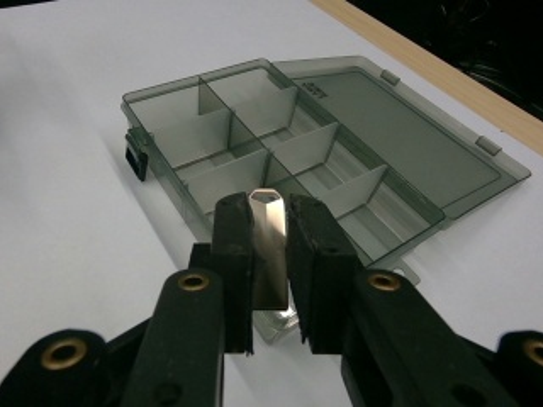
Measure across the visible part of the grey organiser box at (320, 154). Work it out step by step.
Actual size ~ 30.1 cm
Opposite edges: (131, 125), (512, 185)
Size in the image = sqrt((512 - 131)**2 + (185 - 125)**2) = 386 px
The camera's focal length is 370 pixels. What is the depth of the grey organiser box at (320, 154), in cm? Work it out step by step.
Distance from the camera = focal length * actual size / size in the image = 370 * 30.1 / 386 = 28.9 cm
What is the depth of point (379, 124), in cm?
33.3
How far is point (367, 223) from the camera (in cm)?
26.3
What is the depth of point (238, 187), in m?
0.25
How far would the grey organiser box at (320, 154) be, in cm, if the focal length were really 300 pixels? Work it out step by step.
Distance from the camera = focal length * actual size / size in the image = 300 * 30.1 / 386 = 23.4 cm
